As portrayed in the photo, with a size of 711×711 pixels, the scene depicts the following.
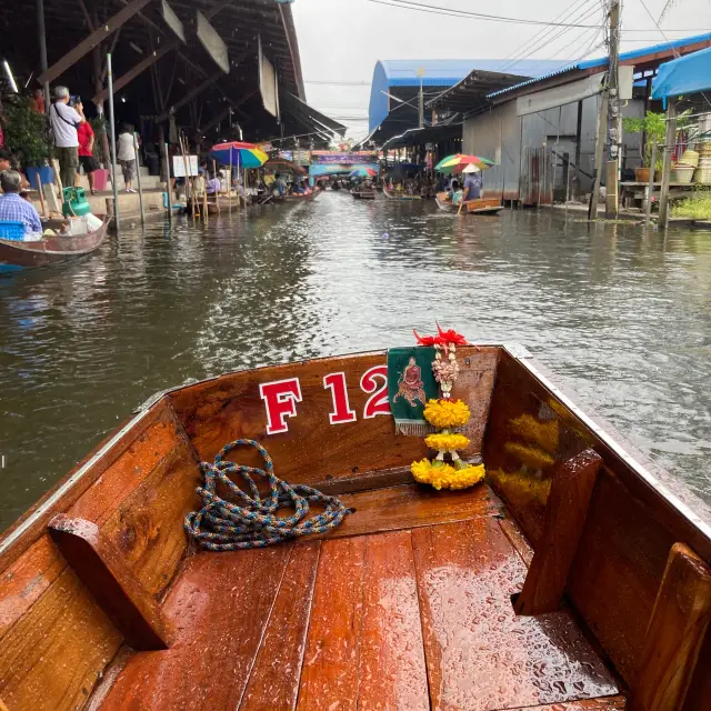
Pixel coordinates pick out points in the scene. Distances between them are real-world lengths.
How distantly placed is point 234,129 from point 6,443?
27.8 meters

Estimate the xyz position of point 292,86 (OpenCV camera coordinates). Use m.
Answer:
(-2.47, -10.61, 25.89)

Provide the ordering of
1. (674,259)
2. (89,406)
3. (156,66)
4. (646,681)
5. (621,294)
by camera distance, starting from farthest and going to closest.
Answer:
(156,66) > (674,259) > (621,294) > (89,406) > (646,681)

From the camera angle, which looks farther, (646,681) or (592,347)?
(592,347)

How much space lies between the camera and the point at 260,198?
30000 mm

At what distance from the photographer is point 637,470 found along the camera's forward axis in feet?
5.41

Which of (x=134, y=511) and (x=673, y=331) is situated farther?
(x=673, y=331)

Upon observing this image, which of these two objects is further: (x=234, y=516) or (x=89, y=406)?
(x=89, y=406)

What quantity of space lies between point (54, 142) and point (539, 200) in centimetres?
1571

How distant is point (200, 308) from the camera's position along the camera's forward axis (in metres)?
7.32

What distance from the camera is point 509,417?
9.07 ft

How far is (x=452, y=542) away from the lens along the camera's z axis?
2.41 meters

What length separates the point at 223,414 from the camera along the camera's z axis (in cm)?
277

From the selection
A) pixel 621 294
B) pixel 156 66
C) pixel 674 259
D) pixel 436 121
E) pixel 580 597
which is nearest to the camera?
pixel 580 597

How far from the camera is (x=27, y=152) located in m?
11.3

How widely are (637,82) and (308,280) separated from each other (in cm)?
1763

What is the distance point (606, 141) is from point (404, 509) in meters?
15.9

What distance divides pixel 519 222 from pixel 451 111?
57.2ft

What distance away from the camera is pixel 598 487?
1.84 metres

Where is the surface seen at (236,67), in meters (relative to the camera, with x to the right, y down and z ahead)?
(-3.90, -9.42, 21.48)

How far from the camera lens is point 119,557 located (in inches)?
71.7

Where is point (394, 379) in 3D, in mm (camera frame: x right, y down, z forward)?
(177, 107, 2951)

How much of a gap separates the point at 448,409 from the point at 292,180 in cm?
4629
